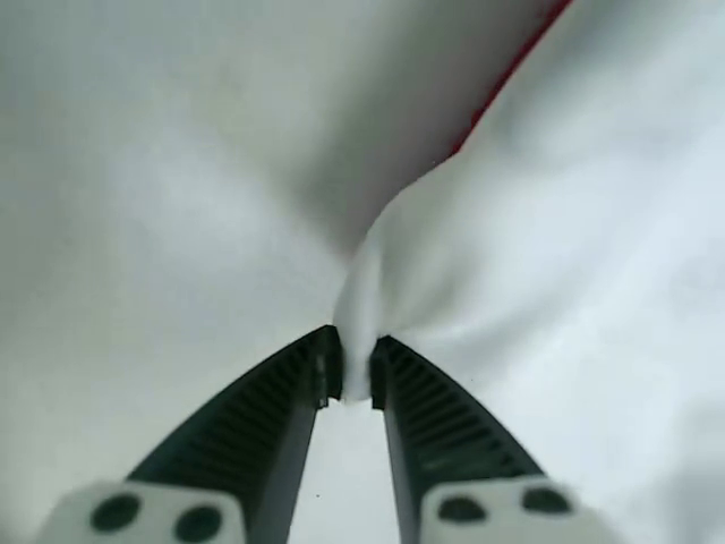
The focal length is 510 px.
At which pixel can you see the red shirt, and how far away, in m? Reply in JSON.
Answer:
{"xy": [504, 79], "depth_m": 0.128}

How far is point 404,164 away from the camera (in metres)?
0.14

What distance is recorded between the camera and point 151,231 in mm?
154

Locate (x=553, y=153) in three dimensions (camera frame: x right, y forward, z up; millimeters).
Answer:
(45, 127, 29)

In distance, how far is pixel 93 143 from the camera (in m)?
0.14

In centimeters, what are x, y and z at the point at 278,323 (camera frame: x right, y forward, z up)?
(-3.1, 16.7, -1.7)

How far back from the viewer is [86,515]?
7.2 cm

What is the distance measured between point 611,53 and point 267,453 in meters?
0.11

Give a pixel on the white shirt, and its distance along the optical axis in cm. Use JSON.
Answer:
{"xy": [544, 227], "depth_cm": 13.6}

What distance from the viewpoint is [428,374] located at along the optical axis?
0.11m

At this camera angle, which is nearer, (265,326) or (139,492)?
(139,492)

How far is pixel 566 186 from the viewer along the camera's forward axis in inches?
5.18

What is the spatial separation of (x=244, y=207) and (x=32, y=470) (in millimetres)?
152

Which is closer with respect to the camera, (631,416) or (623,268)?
(623,268)

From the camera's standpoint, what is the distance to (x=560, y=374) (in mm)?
163

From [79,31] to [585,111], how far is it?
0.419 feet

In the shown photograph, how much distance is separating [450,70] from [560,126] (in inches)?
1.20

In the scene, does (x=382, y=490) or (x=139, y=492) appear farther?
(x=382, y=490)

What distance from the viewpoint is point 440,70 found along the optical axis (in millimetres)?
129
